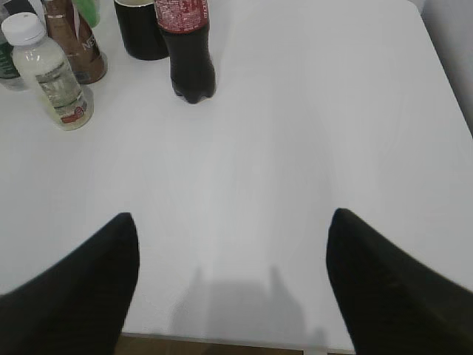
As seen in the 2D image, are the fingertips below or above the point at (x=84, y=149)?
below
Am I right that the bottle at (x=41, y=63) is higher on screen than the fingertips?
yes
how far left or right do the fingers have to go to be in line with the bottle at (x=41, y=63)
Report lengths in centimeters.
left by 20.5 centimeters
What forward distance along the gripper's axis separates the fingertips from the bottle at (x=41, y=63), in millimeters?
315 millimeters
